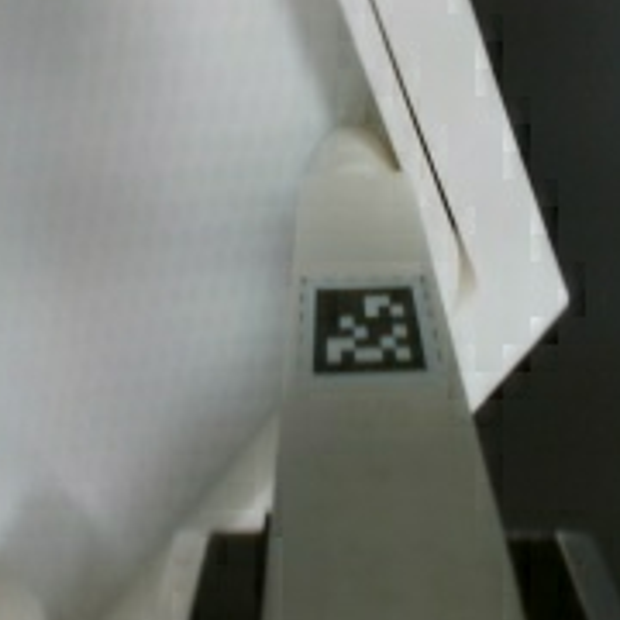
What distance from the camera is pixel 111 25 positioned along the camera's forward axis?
0.170 m

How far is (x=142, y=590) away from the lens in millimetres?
214

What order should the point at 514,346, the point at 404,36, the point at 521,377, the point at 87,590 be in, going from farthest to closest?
1. the point at 87,590
2. the point at 521,377
3. the point at 514,346
4. the point at 404,36

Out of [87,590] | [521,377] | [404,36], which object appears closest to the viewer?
[404,36]

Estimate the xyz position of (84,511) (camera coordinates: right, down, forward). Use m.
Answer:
(-0.083, 0.042, 0.209)

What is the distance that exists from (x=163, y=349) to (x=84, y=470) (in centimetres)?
4.1

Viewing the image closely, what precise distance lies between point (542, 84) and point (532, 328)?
0.046 m

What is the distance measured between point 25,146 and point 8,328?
1.49 inches

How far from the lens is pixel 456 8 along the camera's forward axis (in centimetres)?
14.2

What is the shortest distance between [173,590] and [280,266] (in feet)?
0.370

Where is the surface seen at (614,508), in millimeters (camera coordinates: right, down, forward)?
(120, 44, 210)

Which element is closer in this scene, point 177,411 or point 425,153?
point 425,153

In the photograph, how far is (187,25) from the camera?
169 millimetres

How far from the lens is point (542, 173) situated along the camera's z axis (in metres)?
0.179

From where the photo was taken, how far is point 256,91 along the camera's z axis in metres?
0.174

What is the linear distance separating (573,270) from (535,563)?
4.78 inches

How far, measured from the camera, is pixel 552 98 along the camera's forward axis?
17.3cm

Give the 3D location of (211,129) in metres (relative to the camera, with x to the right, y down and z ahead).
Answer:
(-0.032, -0.033, 0.177)

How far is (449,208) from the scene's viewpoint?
157 millimetres

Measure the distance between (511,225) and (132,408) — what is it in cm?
13.4

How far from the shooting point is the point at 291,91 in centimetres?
17.3

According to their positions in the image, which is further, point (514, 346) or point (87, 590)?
point (87, 590)

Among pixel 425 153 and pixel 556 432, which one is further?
pixel 556 432
